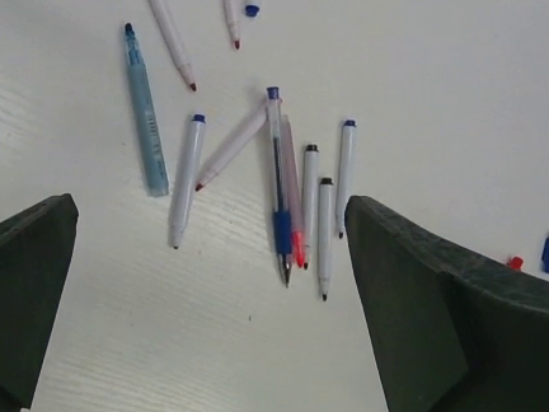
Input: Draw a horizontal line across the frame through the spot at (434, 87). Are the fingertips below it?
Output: Yes.
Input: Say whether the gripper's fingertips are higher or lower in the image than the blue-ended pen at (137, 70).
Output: Lower.
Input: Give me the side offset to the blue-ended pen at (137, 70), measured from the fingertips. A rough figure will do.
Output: Left by 2 inches.
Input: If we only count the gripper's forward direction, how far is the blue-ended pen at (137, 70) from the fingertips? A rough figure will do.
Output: 6 inches.
